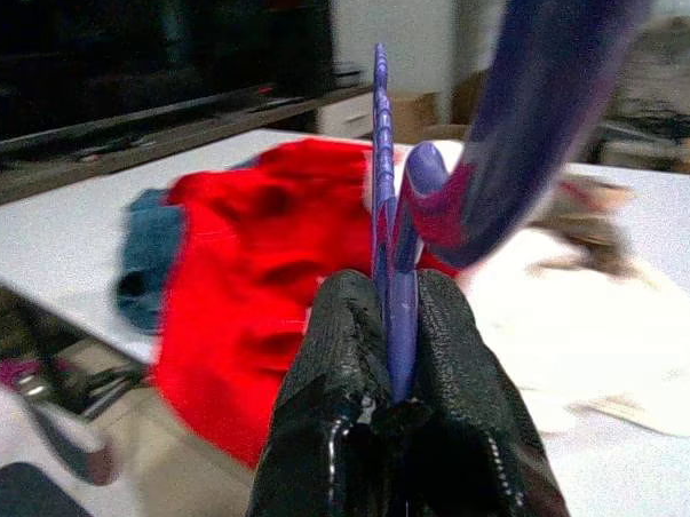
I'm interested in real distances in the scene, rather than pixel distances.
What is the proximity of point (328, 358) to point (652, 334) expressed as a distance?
0.342 m

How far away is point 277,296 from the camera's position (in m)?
0.371

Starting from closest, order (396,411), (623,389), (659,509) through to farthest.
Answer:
1. (396,411)
2. (659,509)
3. (623,389)

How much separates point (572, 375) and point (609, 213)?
0.454 ft

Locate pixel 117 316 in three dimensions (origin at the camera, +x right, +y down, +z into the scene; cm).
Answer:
(-20.7, 5.3, 42.6)

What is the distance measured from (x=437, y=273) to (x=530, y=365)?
0.256 metres

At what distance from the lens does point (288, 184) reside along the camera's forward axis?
1.448 ft

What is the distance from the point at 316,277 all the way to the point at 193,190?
0.152 meters

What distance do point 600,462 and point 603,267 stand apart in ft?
0.628

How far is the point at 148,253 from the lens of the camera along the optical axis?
40.0 centimetres

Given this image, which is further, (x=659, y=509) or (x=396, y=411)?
(x=659, y=509)

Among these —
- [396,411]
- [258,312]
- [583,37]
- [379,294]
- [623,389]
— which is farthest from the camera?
[258,312]

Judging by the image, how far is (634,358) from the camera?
307 millimetres

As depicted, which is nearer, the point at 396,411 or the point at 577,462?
the point at 396,411

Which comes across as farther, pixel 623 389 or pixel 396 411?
pixel 623 389

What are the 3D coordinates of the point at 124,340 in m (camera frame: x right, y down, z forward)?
(-0.186, 0.069, 0.394)

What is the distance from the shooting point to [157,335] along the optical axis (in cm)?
39.7

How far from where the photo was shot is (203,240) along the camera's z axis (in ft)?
1.283

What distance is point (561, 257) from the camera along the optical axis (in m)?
0.354

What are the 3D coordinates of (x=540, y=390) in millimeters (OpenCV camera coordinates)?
(124, 84, 294)

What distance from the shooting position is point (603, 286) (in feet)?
1.228

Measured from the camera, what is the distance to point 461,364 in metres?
0.063
